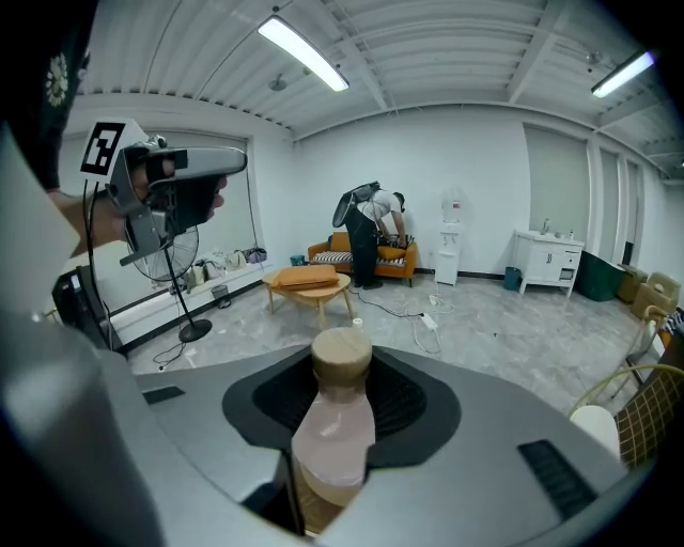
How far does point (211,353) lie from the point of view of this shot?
The camera is 1.18 metres from point (211,353).
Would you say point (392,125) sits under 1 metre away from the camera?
no
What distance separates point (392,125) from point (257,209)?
Approximately 2.64 metres.
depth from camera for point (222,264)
Depth: 2.13 metres.
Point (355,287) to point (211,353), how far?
1.89 metres or so.
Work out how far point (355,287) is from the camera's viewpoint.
Point (355,287) sits about 2.32 metres away.
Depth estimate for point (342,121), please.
About 2.21 metres from the camera.
